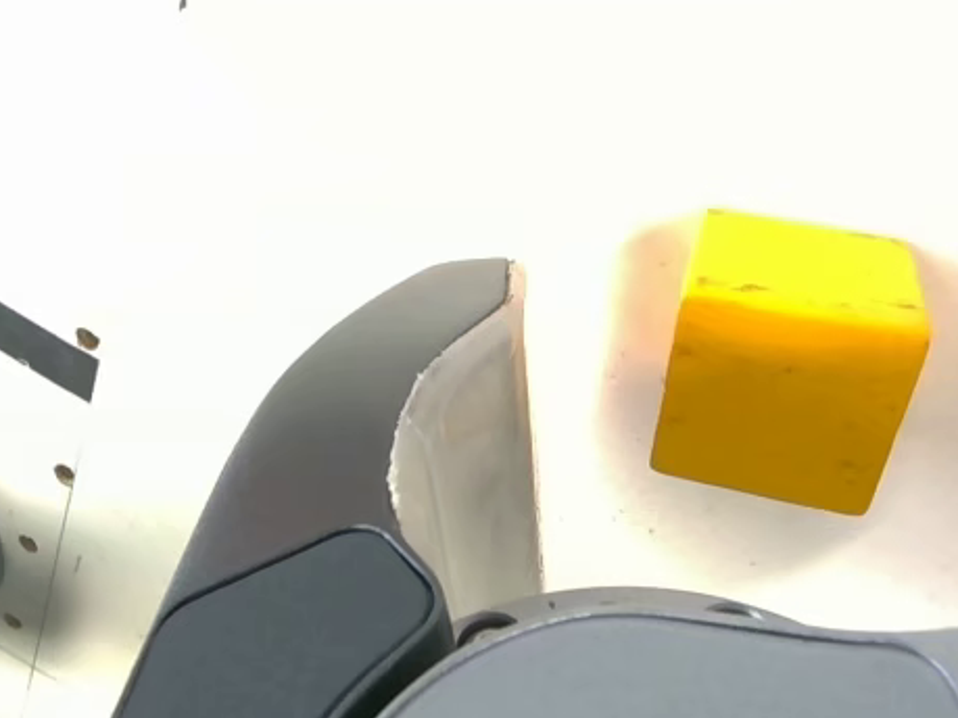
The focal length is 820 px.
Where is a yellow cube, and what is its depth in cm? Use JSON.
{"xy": [792, 360], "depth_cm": 14.1}
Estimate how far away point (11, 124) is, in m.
0.214
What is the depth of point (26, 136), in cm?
21.5
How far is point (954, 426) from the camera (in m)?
0.179
